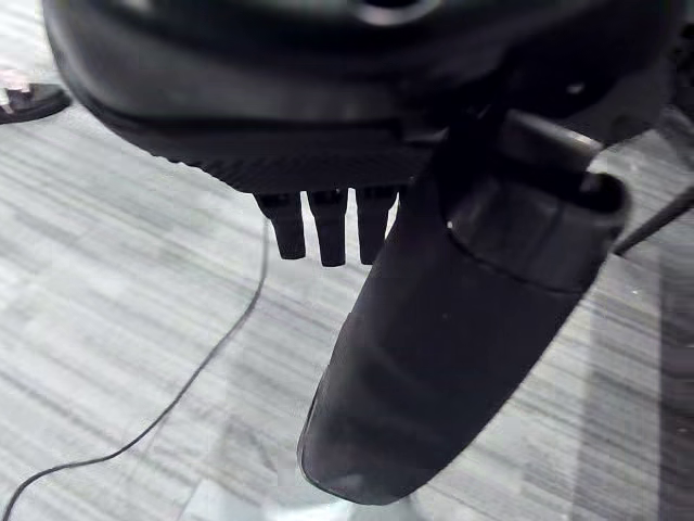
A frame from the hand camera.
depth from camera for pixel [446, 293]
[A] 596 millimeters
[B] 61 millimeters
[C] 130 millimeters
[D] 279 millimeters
[B]
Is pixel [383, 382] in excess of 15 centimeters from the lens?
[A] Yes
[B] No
[B]
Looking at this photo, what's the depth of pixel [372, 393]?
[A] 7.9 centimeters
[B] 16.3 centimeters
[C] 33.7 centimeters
[A]
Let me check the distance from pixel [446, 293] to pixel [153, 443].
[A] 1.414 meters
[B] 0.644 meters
[B]
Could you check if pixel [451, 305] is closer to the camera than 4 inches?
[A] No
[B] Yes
[B]
